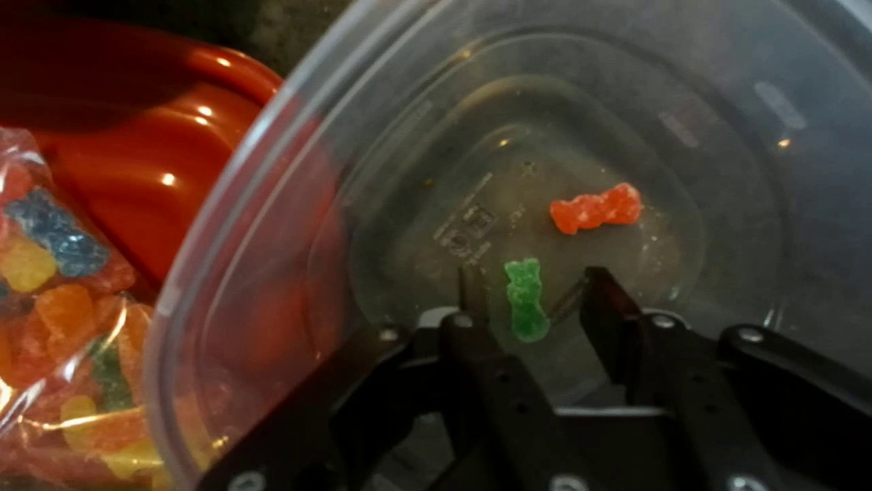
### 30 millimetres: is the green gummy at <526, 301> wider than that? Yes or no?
No

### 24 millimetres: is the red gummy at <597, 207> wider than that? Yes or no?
No

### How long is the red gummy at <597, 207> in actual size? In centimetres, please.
That's around 3.0 centimetres.

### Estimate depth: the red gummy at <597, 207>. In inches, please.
That's 6.5 inches.

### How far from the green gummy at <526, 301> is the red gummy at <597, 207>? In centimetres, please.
roughly 4.1 centimetres

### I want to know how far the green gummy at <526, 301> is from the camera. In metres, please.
Approximately 0.179 metres.

